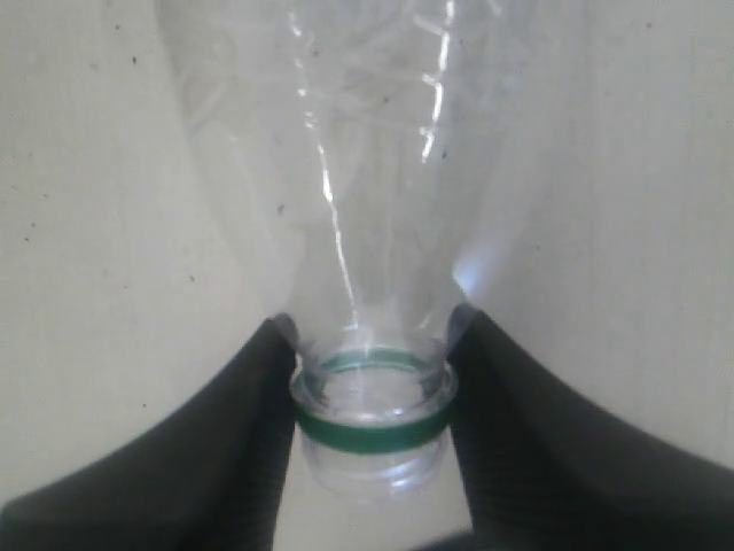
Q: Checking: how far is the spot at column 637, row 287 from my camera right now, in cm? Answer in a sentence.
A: The distance between the lens and the spot at column 637, row 287 is 11.8 cm.
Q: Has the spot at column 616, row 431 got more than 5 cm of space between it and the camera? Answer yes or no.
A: Yes
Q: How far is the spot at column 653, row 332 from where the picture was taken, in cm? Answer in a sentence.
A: The spot at column 653, row 332 has a depth from the camera of 12.0 cm.
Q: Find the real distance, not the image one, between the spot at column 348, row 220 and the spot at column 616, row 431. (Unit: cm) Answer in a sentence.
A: The distance from the spot at column 348, row 220 to the spot at column 616, row 431 is 8.0 cm.
